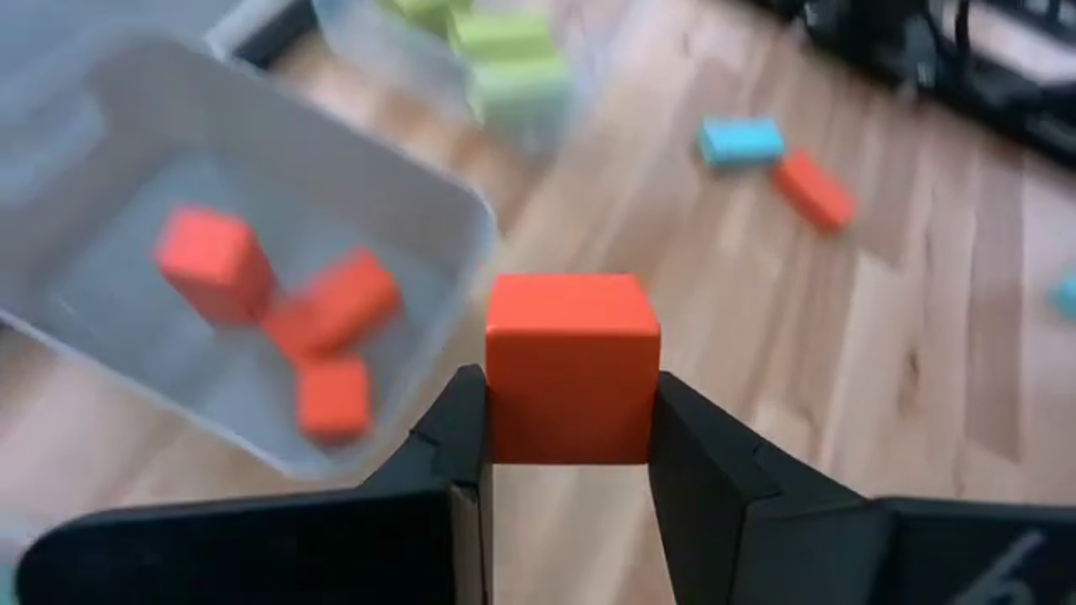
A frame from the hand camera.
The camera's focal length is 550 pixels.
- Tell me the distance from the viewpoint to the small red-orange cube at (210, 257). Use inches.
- 8.8 inches
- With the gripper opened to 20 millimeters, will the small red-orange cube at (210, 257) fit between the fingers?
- No
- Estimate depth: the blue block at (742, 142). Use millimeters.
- 385 millimeters
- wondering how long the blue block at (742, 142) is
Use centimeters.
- 6.2 centimeters
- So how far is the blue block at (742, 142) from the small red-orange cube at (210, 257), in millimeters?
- 336 millimeters
